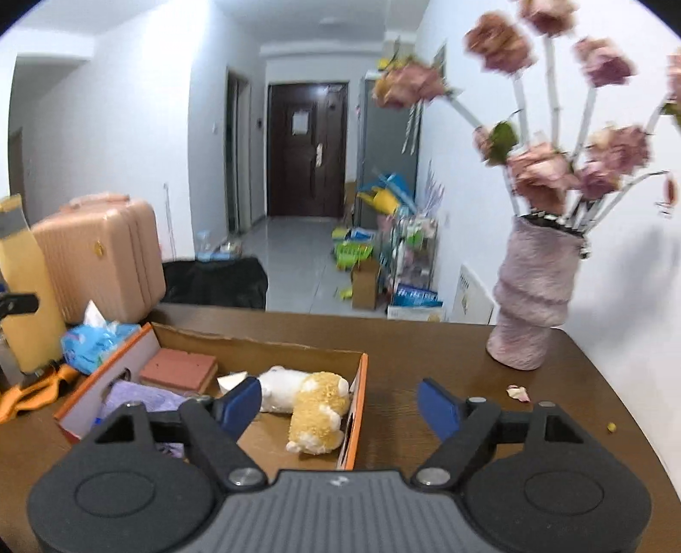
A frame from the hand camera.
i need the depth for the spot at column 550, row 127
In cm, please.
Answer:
65.5 cm
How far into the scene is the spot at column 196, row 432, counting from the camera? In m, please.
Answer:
0.067 m
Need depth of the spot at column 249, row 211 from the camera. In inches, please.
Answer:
159.3 in
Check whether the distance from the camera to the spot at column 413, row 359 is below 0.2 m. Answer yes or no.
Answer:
no
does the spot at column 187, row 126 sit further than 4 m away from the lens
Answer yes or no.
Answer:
no
